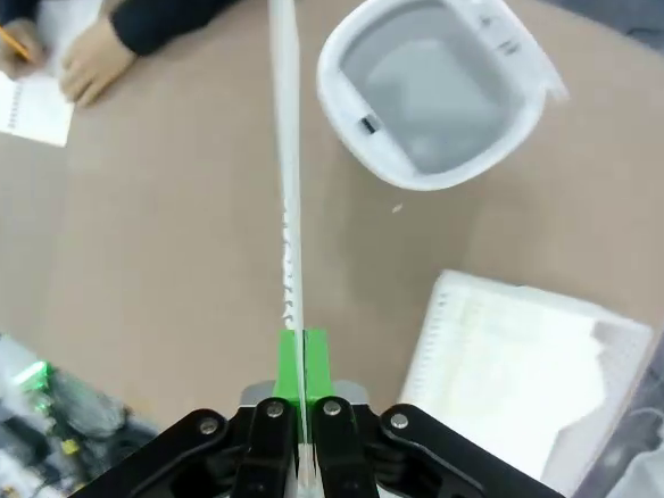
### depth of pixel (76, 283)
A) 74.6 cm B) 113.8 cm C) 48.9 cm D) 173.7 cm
C

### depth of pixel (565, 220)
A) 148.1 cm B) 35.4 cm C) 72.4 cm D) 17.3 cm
B

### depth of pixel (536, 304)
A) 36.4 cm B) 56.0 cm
A

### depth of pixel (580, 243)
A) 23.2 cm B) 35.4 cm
B

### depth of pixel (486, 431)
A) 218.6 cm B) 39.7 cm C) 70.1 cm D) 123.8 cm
B

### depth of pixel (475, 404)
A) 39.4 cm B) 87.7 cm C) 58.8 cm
A

